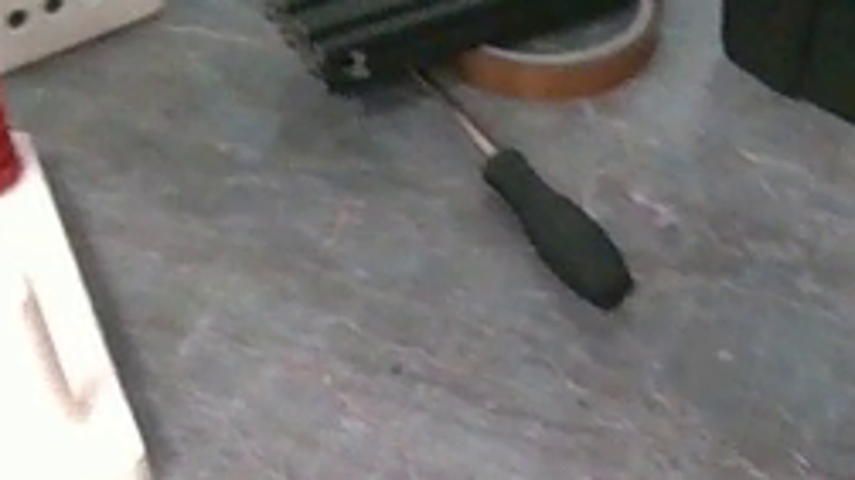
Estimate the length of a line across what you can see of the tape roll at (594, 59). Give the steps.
Physical span: about 7.0 cm
Edges: (480, 90), (658, 31)
Span in pixels = sqrt((658 - 480)^2 + (90 - 31)^2) = 188 px
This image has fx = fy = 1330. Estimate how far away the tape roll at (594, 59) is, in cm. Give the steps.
Depth = focal length * physical span / span in pixels = 1330 * 7.0 / 188 = 49.5 cm
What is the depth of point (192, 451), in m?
0.380
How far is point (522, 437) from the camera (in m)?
0.383
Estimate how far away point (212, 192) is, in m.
0.454
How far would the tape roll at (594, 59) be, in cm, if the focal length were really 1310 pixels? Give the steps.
Depth = focal length * physical span / span in pixels = 1310 * 7.0 / 188 = 48.8 cm
